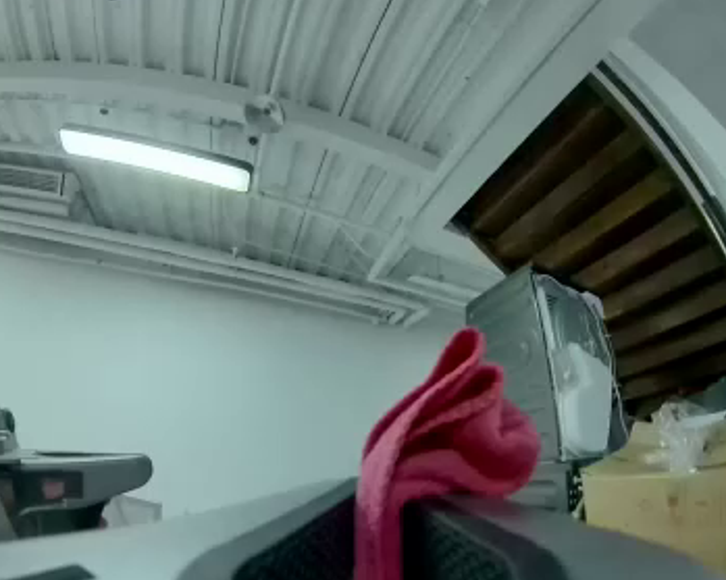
Operator: I want to know how far the red cloth at (435, 445) is from the point at (600, 148). Answer in metres. No need to be exact. Return JSON.
Robot: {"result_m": 2.0}
Operator: Work out how far the point at (652, 233) is from the point at (604, 163). Answer in metres. No need to be exact. Return JSON.
Robot: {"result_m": 0.5}
Operator: Let me know the depth of the point at (583, 281). Answer in metres. No need to be exact. Return JSON.
Robot: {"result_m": 1.8}
